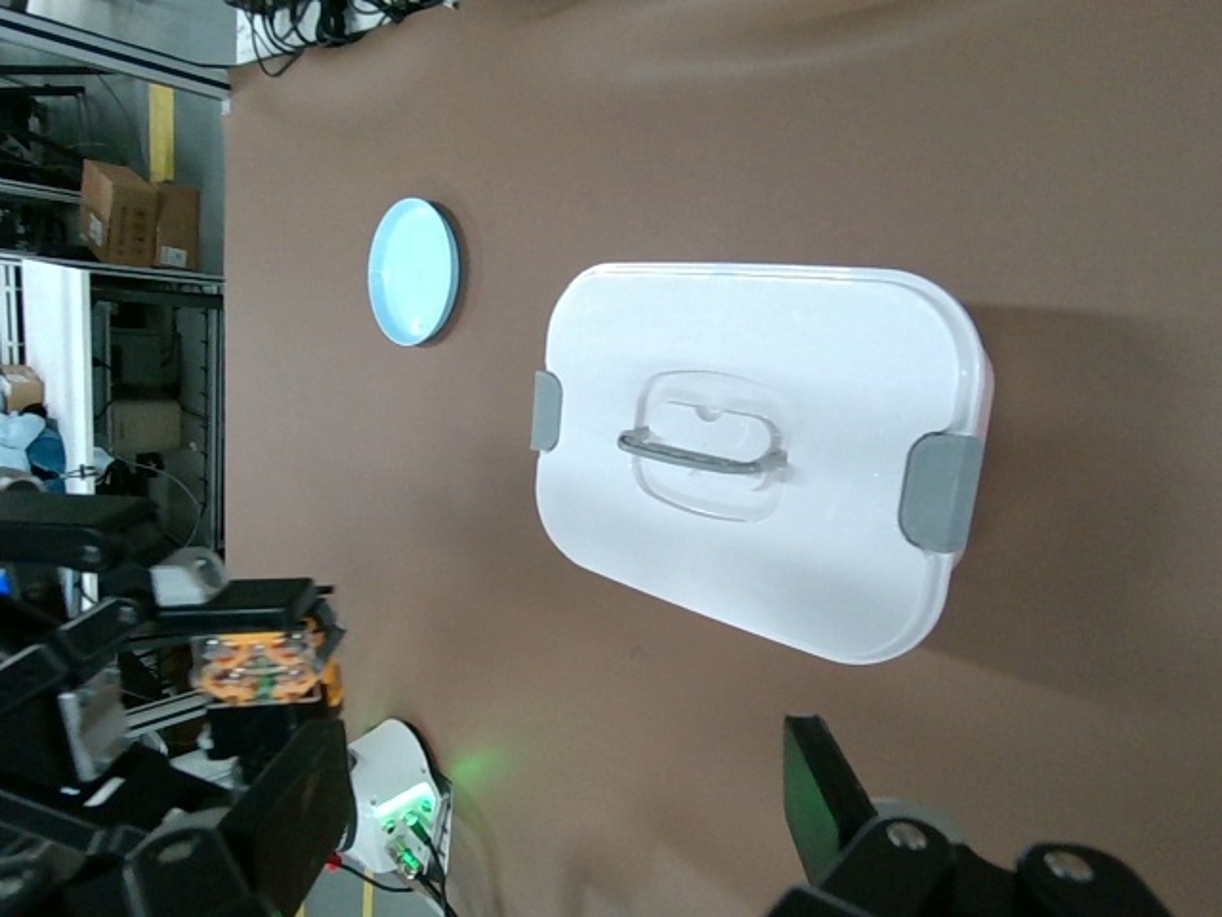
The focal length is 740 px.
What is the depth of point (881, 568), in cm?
42.9
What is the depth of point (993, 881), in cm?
10.0
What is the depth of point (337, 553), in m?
1.165
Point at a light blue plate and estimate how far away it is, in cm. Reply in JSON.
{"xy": [413, 256], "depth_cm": 95.5}
